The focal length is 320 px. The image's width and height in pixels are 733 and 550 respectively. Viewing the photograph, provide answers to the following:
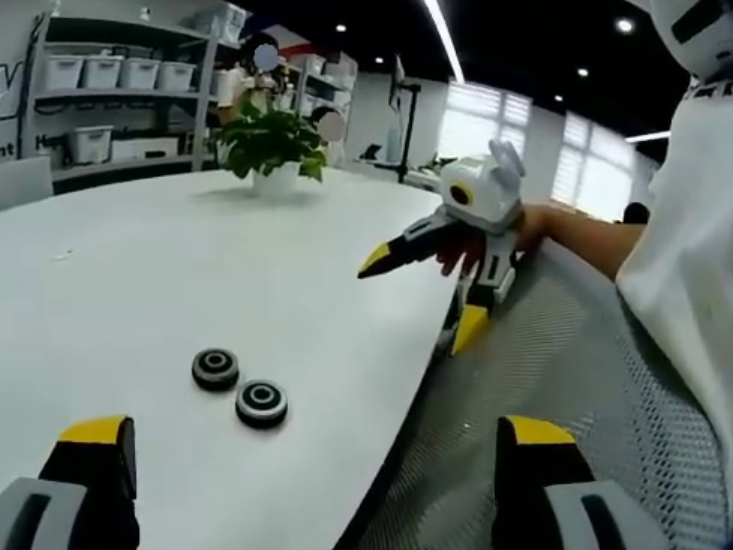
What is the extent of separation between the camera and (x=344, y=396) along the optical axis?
28.4cm

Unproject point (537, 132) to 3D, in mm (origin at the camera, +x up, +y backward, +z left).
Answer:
(2559, -4769, -3191)

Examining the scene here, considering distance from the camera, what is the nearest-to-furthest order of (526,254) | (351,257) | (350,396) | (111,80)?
(350,396)
(526,254)
(351,257)
(111,80)

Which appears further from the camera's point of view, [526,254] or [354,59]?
[354,59]

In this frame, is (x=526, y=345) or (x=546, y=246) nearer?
(x=526, y=345)

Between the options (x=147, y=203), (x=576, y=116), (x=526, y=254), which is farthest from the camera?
(x=576, y=116)

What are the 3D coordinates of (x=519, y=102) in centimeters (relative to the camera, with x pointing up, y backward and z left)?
(311.3, -470.7, -289.2)

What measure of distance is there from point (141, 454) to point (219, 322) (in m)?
0.19

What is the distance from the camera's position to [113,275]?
361mm

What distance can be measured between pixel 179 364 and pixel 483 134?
6041 millimetres

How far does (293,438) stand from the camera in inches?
8.92

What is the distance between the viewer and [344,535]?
0.16 m

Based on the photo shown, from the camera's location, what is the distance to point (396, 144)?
2.12m

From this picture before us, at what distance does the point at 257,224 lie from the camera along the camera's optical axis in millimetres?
690

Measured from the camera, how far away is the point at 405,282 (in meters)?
0.56

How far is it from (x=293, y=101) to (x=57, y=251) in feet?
11.91

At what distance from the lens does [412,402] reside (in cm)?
29.9

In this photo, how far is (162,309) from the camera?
1.075 feet

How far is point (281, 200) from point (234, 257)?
0.50 meters

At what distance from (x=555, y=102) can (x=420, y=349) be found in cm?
621.6

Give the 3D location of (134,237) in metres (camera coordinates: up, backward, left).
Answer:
(0.075, -0.491, 0.446)

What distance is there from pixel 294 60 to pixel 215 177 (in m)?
3.03

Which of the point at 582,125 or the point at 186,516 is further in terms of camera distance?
the point at 582,125
